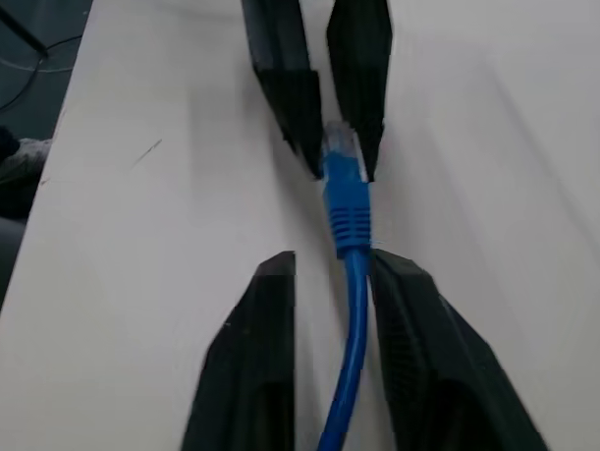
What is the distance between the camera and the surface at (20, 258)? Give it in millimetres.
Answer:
144 millimetres
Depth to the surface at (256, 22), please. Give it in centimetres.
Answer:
12 centimetres
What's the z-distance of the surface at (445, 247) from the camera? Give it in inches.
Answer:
6 inches
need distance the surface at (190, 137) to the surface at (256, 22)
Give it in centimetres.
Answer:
7 centimetres
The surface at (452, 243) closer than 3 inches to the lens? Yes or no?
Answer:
no
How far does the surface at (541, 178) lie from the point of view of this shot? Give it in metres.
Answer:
0.19 metres
